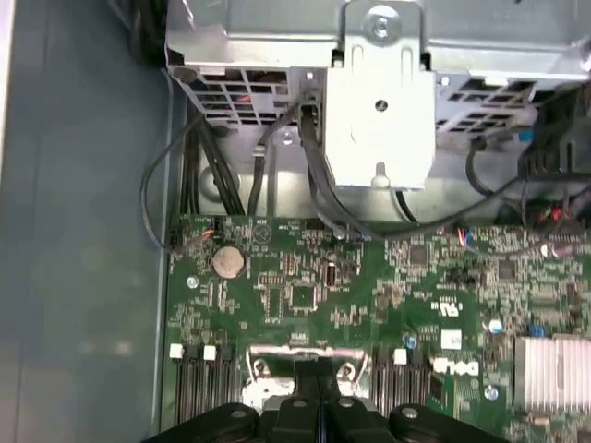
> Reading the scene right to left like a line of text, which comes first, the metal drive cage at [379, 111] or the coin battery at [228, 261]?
the metal drive cage
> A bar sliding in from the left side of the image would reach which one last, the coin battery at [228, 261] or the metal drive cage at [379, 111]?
the metal drive cage
